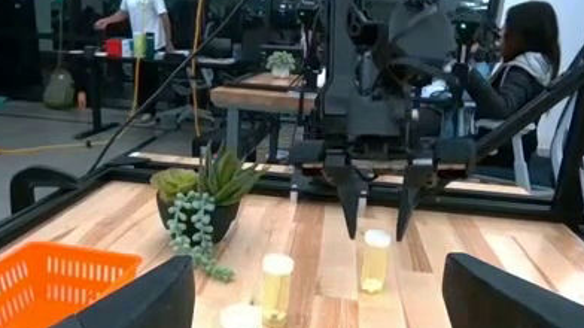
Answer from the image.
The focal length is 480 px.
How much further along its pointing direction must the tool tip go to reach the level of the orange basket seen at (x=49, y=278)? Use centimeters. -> About 28.1 centimeters
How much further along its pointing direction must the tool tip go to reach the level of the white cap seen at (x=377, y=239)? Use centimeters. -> About 36.5 centimeters
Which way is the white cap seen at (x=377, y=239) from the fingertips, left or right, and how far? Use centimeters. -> 9.0 centimeters to the right
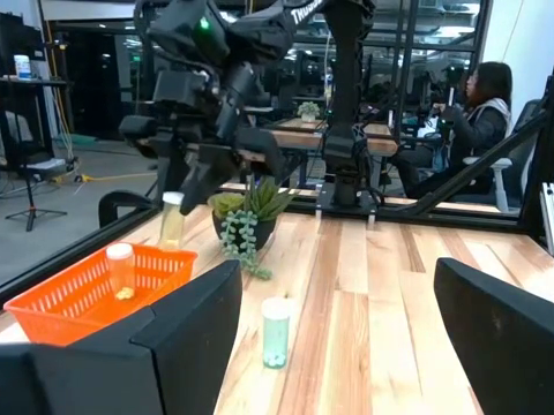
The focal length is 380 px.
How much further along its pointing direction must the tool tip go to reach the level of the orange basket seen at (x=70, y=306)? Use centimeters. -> About 22.8 centimeters
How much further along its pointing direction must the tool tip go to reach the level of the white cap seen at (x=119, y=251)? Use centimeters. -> About 28.3 centimeters
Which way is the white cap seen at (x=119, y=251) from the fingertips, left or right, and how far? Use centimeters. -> 22.6 centimeters to the left
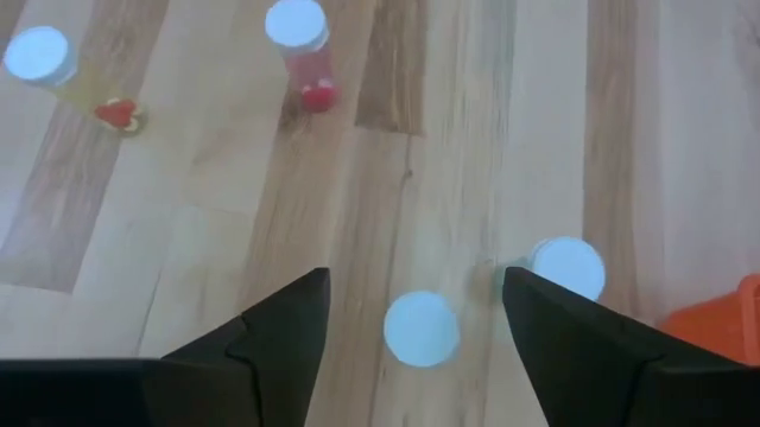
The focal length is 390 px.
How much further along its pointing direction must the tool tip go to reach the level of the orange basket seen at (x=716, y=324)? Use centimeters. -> About 3.5 centimeters
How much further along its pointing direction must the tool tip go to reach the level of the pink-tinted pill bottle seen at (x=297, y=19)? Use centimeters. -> About 9.0 centimeters
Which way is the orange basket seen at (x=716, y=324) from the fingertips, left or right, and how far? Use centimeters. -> 12.7 centimeters to the right
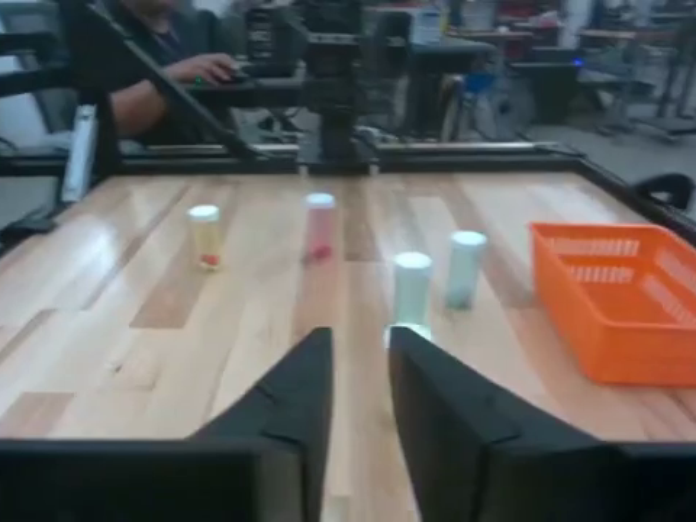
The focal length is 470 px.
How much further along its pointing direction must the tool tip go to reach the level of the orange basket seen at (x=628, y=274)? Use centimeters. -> About 28.1 centimeters
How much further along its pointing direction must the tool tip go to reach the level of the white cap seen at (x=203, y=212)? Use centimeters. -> About 32.5 centimeters
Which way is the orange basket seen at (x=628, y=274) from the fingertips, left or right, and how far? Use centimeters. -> 26.1 centimeters to the right
